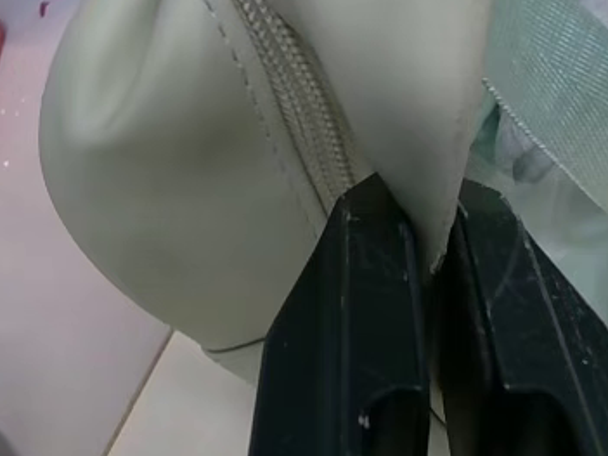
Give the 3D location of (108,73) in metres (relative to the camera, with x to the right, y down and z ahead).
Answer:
(-0.029, -0.023, 0.101)

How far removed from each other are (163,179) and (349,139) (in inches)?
1.22

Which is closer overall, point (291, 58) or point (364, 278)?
point (364, 278)

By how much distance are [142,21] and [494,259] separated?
0.063m

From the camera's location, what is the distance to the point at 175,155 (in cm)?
10.4

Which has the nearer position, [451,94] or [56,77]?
[451,94]

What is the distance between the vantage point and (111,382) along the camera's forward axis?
276 mm

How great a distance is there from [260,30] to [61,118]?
3.6cm

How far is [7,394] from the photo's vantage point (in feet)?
0.979

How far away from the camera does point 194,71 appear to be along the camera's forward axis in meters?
0.094

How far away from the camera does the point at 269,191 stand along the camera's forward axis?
108 mm

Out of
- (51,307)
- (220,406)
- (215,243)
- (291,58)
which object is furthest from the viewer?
(51,307)

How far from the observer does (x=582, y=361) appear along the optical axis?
62mm

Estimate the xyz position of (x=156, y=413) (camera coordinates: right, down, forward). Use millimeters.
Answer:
(-52, 66, 259)

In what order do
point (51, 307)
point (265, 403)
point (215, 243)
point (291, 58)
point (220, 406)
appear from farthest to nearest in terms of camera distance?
point (51, 307) > point (220, 406) > point (215, 243) > point (291, 58) > point (265, 403)

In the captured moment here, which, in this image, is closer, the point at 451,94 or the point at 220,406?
the point at 451,94

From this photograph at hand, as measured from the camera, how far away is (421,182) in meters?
0.073

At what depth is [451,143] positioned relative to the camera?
2.75 inches

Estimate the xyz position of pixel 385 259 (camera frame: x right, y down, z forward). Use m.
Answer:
(0.008, 0.003, 0.069)

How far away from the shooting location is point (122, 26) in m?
0.100

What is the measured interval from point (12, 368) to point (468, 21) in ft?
0.939

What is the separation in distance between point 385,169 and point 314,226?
0.034m

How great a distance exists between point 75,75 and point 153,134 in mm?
15
